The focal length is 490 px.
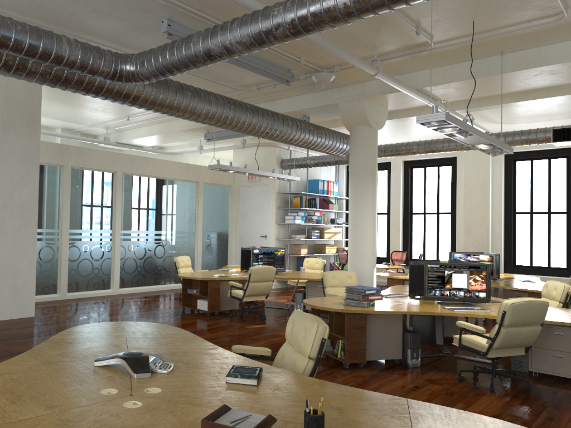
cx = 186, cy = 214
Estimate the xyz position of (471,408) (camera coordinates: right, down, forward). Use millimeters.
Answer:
(2736, 1872, 4751)

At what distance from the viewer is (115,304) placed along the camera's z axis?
35.0 ft

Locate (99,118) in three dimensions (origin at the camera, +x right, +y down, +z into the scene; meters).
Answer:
(-2.25, -2.45, 12.75)

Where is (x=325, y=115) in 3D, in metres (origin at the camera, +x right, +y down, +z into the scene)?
(2.95, -2.09, 10.52)

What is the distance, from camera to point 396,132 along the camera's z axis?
44.5 ft

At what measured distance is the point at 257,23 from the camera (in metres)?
4.46

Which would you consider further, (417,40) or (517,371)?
(417,40)

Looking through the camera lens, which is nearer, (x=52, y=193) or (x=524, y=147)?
(x=52, y=193)

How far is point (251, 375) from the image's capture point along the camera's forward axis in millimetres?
3013

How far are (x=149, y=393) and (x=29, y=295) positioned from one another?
6706 millimetres

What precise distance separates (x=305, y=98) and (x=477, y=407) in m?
6.70

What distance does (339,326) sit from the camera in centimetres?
629

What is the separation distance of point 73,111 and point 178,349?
30.5 feet

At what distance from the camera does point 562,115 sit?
1125 centimetres

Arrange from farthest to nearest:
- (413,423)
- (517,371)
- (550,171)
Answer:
(550,171)
(517,371)
(413,423)

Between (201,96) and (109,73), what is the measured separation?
80.4 inches

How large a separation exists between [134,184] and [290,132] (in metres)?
4.91

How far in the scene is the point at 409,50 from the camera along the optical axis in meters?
7.42

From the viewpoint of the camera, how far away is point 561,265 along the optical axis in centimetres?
1855

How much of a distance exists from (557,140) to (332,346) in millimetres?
6383

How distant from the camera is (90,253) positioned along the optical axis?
38.5 ft

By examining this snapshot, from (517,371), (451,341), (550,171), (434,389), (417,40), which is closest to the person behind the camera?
(434,389)

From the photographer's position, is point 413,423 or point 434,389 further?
point 434,389
